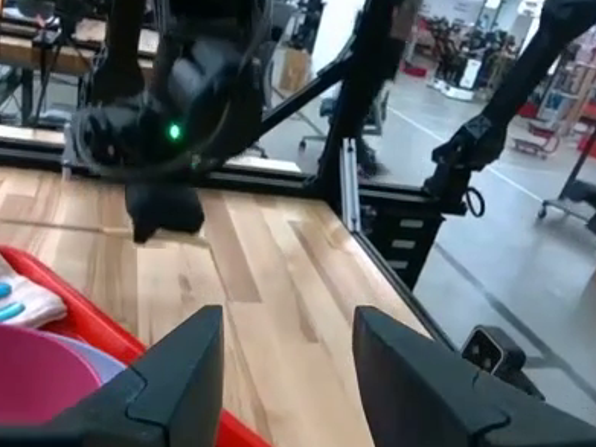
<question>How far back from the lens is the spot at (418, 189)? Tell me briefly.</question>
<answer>From where the picture was taken, the spot at (418, 189) is about 959 mm away.</answer>
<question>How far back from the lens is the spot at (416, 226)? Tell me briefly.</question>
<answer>From where the picture was taken, the spot at (416, 226) is about 930 mm away.</answer>
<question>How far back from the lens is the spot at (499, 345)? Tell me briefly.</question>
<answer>From where the picture was taken, the spot at (499, 345) is about 476 mm away.</answer>
